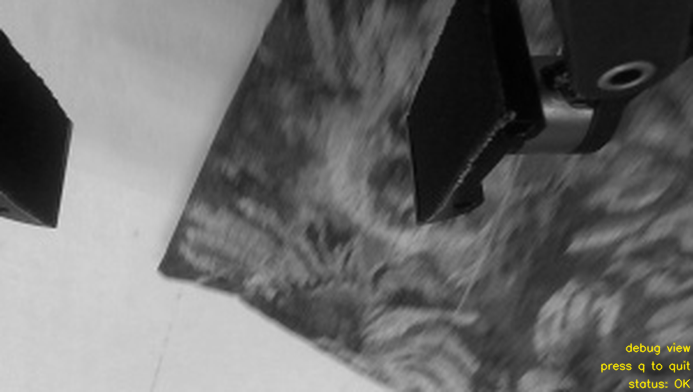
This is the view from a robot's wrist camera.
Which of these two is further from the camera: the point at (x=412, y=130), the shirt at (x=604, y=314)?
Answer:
The shirt at (x=604, y=314)
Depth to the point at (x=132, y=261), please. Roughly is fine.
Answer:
Approx. 6 inches
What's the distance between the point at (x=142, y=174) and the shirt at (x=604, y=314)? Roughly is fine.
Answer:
Approx. 6 inches
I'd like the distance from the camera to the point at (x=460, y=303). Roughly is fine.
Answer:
Approx. 7 inches
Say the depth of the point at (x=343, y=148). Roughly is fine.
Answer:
Approx. 5 inches
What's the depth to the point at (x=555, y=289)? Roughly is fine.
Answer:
Approx. 7 inches
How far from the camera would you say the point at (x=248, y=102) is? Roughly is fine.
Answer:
Approx. 5 inches
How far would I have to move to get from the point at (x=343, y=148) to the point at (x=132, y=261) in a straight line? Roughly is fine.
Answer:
Approx. 3 inches
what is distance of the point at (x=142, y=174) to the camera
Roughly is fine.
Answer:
Approx. 6 inches
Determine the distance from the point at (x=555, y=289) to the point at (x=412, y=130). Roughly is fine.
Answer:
Approx. 4 inches
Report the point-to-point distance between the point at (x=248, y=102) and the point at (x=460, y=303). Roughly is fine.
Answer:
Approx. 4 inches
